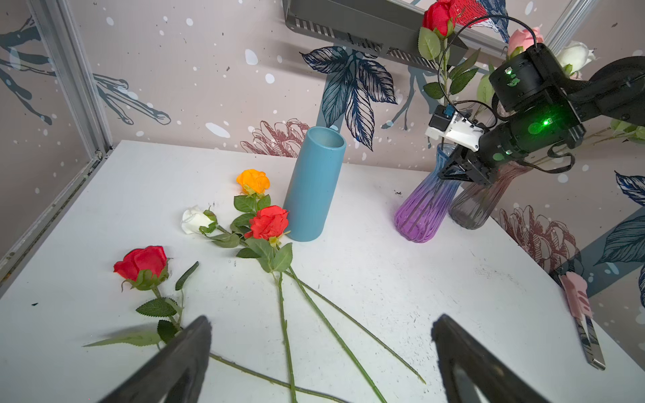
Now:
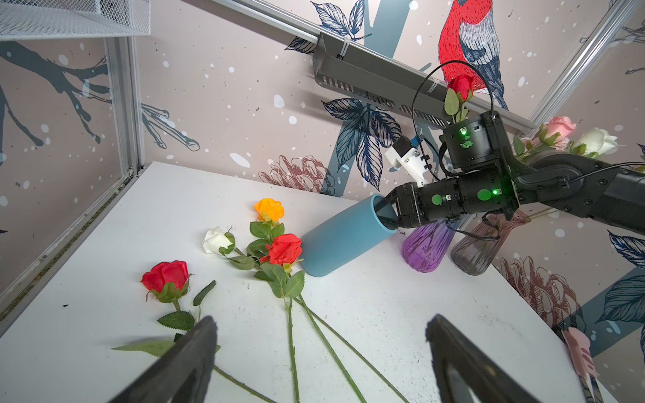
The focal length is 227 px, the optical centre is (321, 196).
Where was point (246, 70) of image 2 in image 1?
[207, 21]
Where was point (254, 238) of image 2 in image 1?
[239, 213]
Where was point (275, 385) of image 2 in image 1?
[267, 360]
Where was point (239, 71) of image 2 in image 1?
[198, 23]
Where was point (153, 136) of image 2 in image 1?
[115, 111]
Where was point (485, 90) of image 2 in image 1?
[487, 22]
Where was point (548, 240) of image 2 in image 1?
[550, 187]
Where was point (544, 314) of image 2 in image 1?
[541, 260]
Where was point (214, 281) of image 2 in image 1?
[197, 262]
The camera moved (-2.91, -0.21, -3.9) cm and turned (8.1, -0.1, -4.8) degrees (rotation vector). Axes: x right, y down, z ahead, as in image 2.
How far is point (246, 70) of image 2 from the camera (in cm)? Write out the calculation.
Same point in image 1: (207, 21)
Lens distortion: small, but non-square pixels can throw off triangulation
Depth by eye ≈ 58.1 cm
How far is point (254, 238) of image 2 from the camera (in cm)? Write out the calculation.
Same point in image 1: (239, 213)
Lens distortion: small
Corrected for the turn = (239, 213) rotated by (-8.1, 0.1, 4.8) degrees = (235, 239)
Shift in x = 235 − 254 = -19 px
Pixels from centre = 235 − 321 = -86 px
Depth = (focal length × move right − pixels from centre × move ahead) / shift = (227 × (-2.91) − (-86) × (-3.9)) / (-19) = (-660.57 − 335.4) / (-19) = -995.97 / (-19) = 52.4 cm
